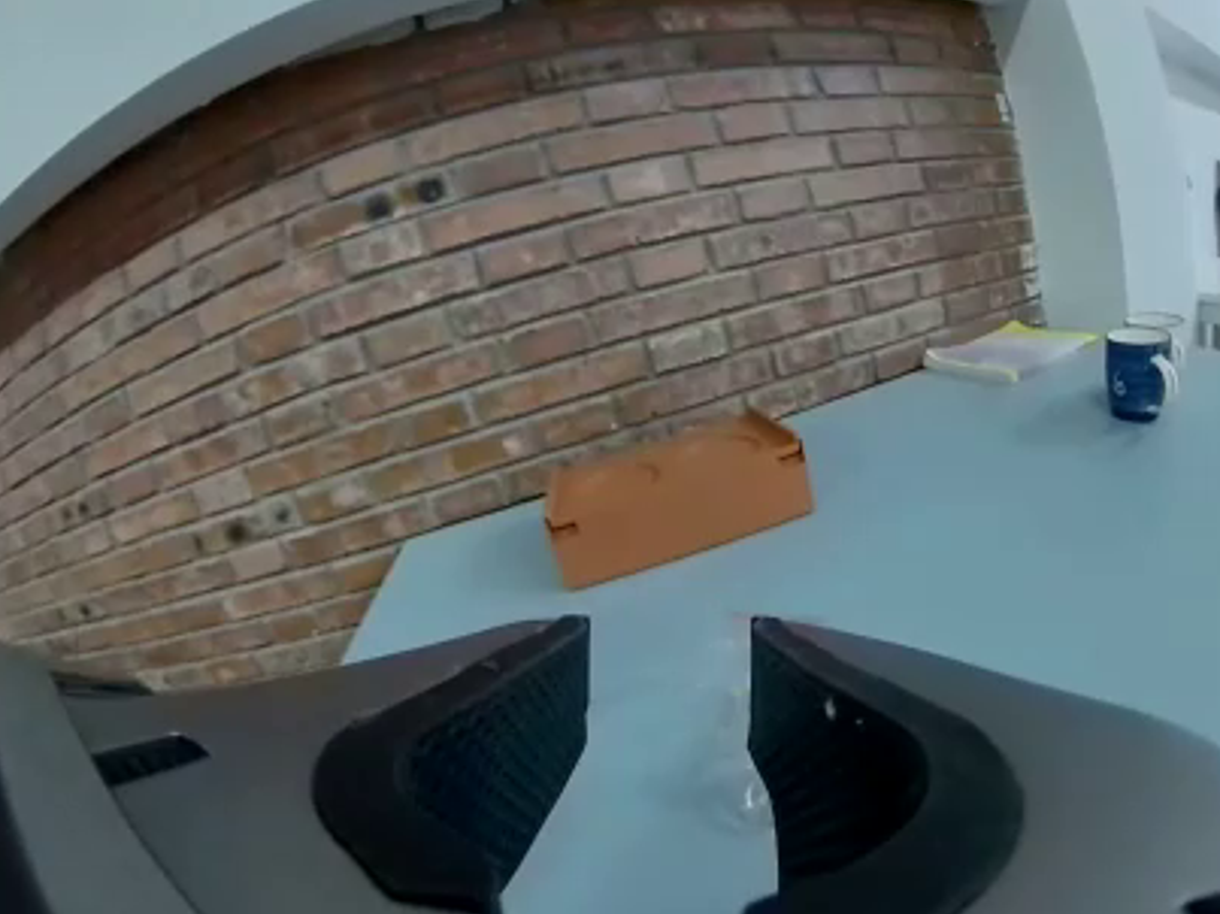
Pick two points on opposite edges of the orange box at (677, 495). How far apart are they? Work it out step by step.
True span ≈ 23.7 cm
Opposite edges: (548, 535), (803, 458)
Span in the image = √((803 − 548)² + (535 − 458)²) = 266 px
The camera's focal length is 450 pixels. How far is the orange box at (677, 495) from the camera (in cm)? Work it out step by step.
Depth = focal length × true span / span in the image = 450 × 23.7 / 266 = 40.1 cm
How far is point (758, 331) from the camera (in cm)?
65.5
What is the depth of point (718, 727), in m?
0.235
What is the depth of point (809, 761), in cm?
6.8
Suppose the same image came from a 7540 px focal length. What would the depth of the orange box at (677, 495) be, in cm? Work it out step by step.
Depth = focal length × true span / span in the image = 7540 × 23.7 / 266 = 671.8 cm
